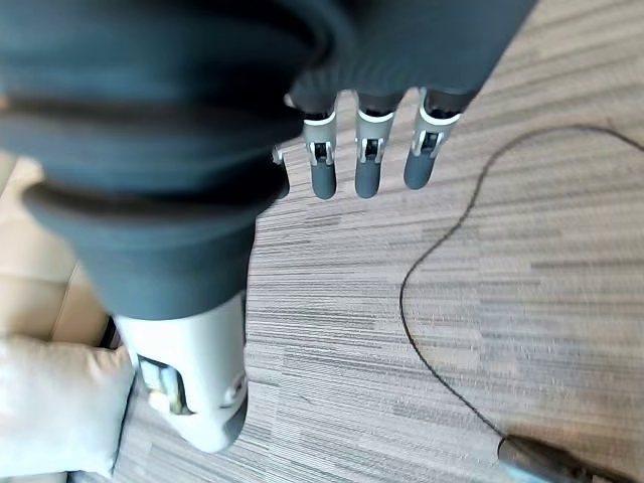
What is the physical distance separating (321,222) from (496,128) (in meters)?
0.442

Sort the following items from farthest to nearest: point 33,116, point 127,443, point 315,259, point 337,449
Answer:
point 127,443
point 315,259
point 337,449
point 33,116

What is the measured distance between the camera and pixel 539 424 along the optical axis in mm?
513

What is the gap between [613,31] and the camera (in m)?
0.594

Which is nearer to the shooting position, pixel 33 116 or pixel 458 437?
pixel 33 116

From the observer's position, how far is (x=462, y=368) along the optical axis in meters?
0.594

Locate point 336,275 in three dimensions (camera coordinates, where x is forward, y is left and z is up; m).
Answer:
(0.795, -0.072, -0.047)

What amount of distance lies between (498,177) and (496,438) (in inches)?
18.97

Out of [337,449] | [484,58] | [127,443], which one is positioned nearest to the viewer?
[484,58]

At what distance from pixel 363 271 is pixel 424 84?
2.284 ft

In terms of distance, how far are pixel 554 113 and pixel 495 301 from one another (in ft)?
1.259

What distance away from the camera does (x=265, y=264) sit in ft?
3.062

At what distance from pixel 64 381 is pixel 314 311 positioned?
82.5cm

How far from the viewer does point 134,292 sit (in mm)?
49

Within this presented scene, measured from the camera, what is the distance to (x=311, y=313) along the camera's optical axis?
2.646 feet

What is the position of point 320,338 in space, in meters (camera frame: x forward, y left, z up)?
(0.775, -0.030, -0.201)

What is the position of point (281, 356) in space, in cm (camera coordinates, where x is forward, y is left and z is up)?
(82.3, 7.0, -26.1)

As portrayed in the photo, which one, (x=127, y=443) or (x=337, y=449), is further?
(x=127, y=443)

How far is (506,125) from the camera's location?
0.657m

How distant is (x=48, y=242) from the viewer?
1097 millimetres

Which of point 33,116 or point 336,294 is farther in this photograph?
point 336,294

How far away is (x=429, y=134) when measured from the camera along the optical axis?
0.139 meters

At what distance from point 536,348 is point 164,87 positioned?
2.195ft
